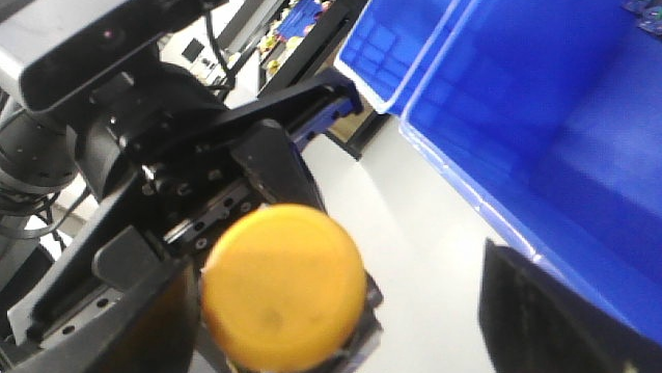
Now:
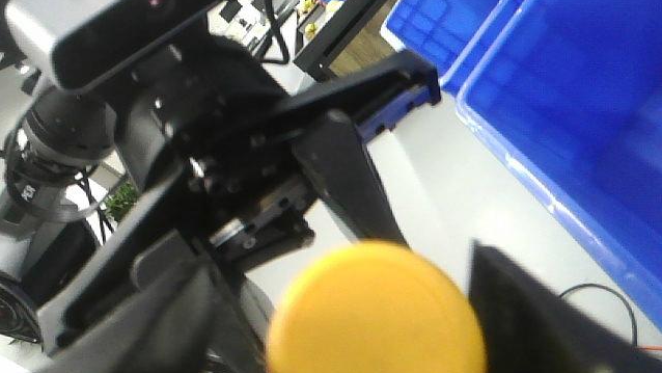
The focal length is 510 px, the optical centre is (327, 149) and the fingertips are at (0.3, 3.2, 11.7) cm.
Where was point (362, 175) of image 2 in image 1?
[291, 170]
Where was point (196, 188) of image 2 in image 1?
[149, 192]
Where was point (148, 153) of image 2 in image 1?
[106, 163]
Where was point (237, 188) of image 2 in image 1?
[186, 191]
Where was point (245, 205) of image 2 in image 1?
[194, 207]
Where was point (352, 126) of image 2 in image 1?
[283, 132]
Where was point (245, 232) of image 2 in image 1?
[194, 229]
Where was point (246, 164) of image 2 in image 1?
[193, 169]
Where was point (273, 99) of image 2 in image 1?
[215, 112]
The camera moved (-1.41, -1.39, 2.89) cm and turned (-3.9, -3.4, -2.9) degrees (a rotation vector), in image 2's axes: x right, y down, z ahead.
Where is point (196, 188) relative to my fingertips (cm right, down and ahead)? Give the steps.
In image 1: (149, 192)
Lens distortion: small
With the camera's turn undone = (149, 192) rotated by (3.9, 3.4, 2.9) degrees = (182, 149)
Parallax in y = 149 - 188 = -39 px
Pixels from centre = 149 - 149 = 0 px
Depth = (focal length * move down - pixels from centre * move ahead) / parallax = (510 * (-1.39) - 0 * 2.89) / (-39) = (-708.9 - 0) / (-39) = -708.9 / (-39) = 18.2 cm
Right of the camera = (x - centre x) * depth / focal length = (196 - 327) * 18.2 / 510 = -4.7 cm
Down from the camera = (y - centre y) * depth / focal length = (188 - 149) * 18.2 / 510 = 1.4 cm
From the fingertips = (right, down, depth) - fingertips = (-4.7, 1.4, 18.2) - (0.3, 3.2, 11.7) = (-5.0, -1.8, 6.5) cm
If I closed now, would that point be between the fingertips? no
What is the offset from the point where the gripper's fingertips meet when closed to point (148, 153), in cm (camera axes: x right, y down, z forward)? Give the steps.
In image 1: (106, 163)
Lens distortion: small
With the camera's turn undone = (106, 163) rotated by (3.9, 3.4, 2.9) degrees = (141, 118)
Parallax in y = 118 - 153 = -35 px
Pixels from centre = 118 - 149 = -31 px
Depth = (focal length * move down - pixels from centre * move ahead) / parallax = (510 * (-1.39) - (-31) * 2.89) / (-35) = (-708.9 - (-89.59)) / (-35) = -619.31 / (-35) = 17.7 cm
Right of the camera = (x - centre x) * depth / focal length = (148 - 327) * 17.7 / 510 = -6.2 cm
Down from the camera = (y - centre y) * depth / focal length = (153 - 149) * 17.7 / 510 = 0.1 cm
From the fingertips = (right, down, depth) - fingertips = (-6.2, 0.1, 17.7) - (0.3, 3.2, 11.7) = (-6.5, -3.1, 6.0) cm
If I closed now, would that point be between the fingertips? no
